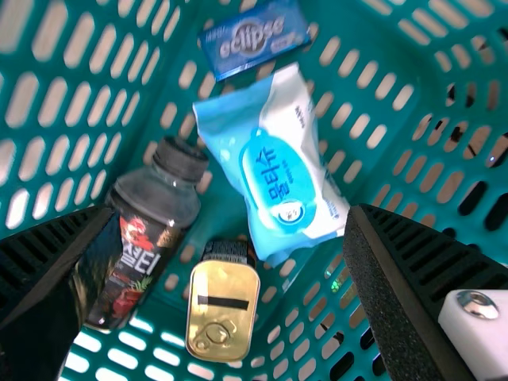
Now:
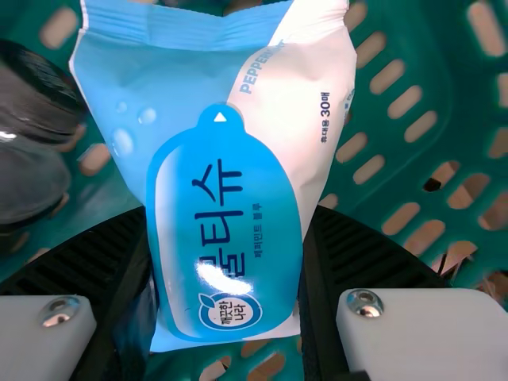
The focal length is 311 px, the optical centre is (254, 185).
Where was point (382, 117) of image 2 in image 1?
[373, 100]
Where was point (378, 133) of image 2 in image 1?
[374, 111]
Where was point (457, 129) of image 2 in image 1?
[427, 91]
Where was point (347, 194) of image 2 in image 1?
[367, 157]
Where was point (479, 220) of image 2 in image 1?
[445, 147]
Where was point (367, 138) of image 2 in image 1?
[368, 117]
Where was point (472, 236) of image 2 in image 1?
[442, 158]
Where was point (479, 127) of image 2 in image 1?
[438, 86]
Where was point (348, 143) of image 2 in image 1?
[356, 124]
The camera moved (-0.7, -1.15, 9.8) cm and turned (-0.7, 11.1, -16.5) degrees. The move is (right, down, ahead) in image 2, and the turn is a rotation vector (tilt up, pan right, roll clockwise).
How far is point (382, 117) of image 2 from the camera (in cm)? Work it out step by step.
Match in image 1: (373, 100)
Lens distortion: small
Without the rotation = (373, 100) rotated by (0.7, -11.1, 16.5) degrees = (327, 128)
Parallax in x = 327 − 382 = -55 px
Pixels from centre = 327 − 254 = 73 px
Depth = (focal length × move right − pixels from centre × move ahead) ÷ parallax = (311 × (-0.7) − 73 × 9.8) ÷ (-55) = (-217.7 − 715.4) ÷ (-55) = -933.1 ÷ (-55) = 17.0 cm
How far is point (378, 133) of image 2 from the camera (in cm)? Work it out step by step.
Match in image 1: (374, 111)
Lens distortion: small
Without the rotation = (374, 111) rotated by (0.7, -11.1, 16.5) degrees = (325, 138)
Parallax in x = 325 − 378 = -53 px
Pixels from centre = 325 − 254 = 71 px
Depth = (focal length × move right − pixels from centre × move ahead) ÷ parallax = (311 × (-0.7) − 71 × 9.8) ÷ (-53) = (-217.7 − 695.8) ÷ (-53) = -913.5 ÷ (-53) = 17.2 cm
